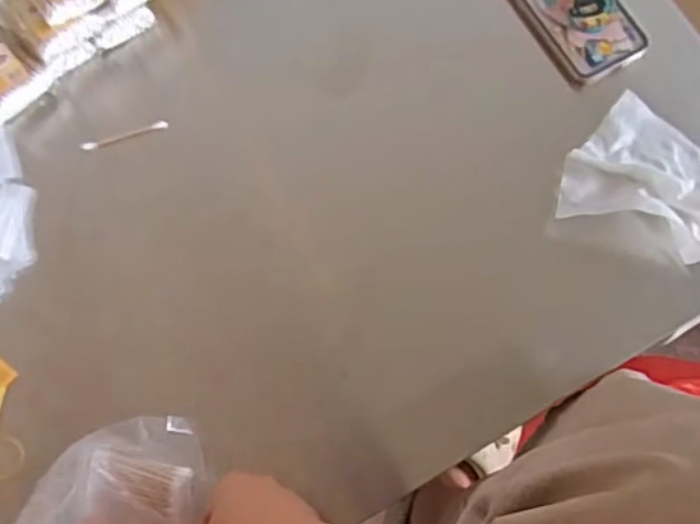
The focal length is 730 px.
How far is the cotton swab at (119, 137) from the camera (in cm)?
62.6
